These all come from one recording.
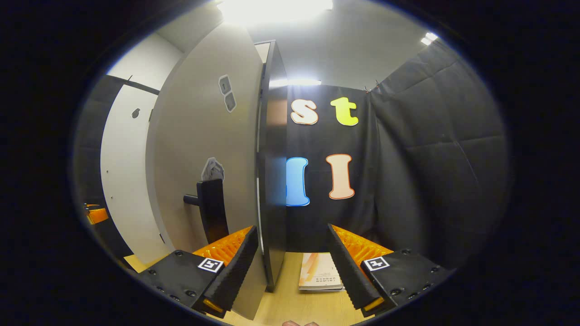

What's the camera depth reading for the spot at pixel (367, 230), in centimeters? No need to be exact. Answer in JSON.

{"answer_cm": 77}

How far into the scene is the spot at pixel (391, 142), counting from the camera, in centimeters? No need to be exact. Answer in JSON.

{"answer_cm": 72}

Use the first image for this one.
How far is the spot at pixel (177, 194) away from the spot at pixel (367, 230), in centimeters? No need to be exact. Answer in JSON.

{"answer_cm": 102}

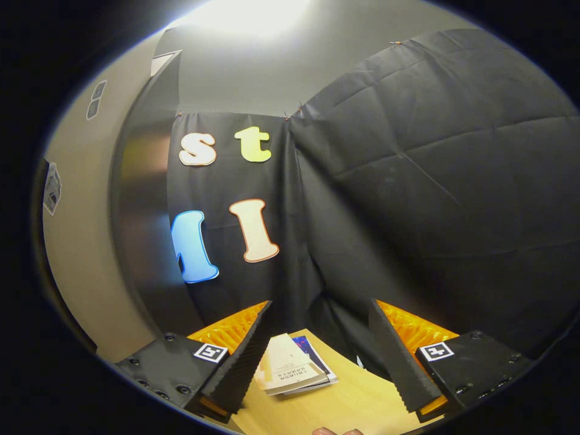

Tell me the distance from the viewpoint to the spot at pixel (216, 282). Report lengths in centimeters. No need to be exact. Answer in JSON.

{"answer_cm": 70}

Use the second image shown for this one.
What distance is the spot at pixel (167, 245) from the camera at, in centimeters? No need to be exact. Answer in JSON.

{"answer_cm": 43}

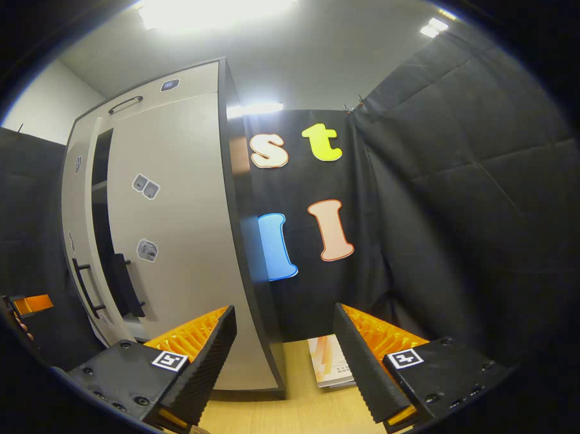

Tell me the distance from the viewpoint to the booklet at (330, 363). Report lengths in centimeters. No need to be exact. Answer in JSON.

{"answer_cm": 45}

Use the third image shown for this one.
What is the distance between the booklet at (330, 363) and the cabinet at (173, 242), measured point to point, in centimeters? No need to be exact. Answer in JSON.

{"answer_cm": 58}

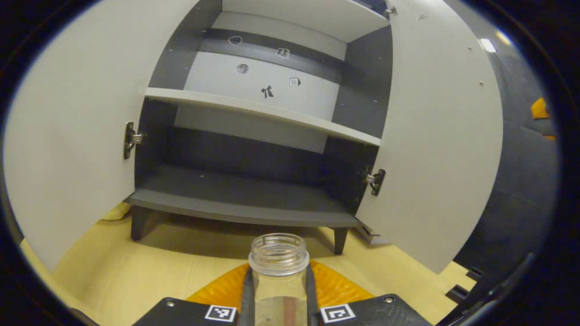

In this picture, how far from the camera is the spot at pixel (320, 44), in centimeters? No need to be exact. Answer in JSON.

{"answer_cm": 56}

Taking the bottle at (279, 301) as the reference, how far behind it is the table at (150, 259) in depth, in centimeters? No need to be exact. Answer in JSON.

{"answer_cm": 16}

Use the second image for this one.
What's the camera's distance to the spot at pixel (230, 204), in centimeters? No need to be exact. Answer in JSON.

{"answer_cm": 85}

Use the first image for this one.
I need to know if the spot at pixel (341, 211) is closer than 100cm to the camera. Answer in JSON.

{"answer": true}

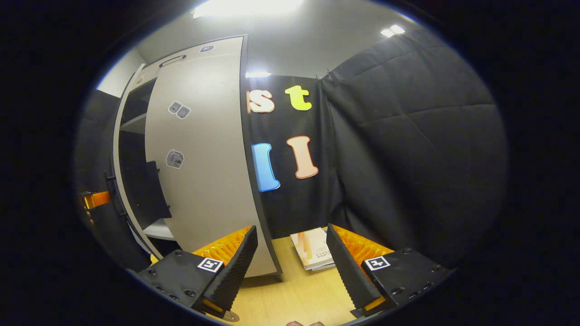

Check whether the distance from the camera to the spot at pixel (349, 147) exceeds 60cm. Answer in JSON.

{"answer": true}

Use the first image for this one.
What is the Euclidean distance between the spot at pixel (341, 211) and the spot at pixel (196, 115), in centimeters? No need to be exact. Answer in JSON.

{"answer_cm": 92}

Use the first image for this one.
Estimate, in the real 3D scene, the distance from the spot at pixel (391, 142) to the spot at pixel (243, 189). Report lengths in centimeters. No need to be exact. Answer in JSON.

{"answer_cm": 88}

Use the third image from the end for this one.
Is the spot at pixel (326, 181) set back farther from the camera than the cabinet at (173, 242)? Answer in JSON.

{"answer": true}

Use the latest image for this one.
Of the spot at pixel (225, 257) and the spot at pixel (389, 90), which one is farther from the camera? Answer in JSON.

{"answer": "spot at pixel (389, 90)"}

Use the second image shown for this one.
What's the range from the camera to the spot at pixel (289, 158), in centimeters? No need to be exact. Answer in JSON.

{"answer_cm": 107}

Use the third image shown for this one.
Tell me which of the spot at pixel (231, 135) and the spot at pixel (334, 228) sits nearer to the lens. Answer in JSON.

{"answer": "spot at pixel (231, 135)"}

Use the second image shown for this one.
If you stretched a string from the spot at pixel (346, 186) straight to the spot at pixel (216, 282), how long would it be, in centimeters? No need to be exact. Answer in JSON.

{"answer_cm": 68}

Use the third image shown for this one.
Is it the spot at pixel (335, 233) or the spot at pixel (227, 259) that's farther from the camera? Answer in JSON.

{"answer": "spot at pixel (335, 233)"}

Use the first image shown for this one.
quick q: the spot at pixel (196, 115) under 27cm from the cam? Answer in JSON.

{"answer": true}

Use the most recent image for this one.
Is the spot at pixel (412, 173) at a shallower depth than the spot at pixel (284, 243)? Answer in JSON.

{"answer": true}

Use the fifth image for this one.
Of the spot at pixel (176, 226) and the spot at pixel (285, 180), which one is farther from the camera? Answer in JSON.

{"answer": "spot at pixel (285, 180)"}

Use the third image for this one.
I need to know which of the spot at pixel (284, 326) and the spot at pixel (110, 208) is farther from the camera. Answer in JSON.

{"answer": "spot at pixel (284, 326)"}

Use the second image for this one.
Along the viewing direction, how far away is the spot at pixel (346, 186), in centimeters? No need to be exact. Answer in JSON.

{"answer_cm": 72}

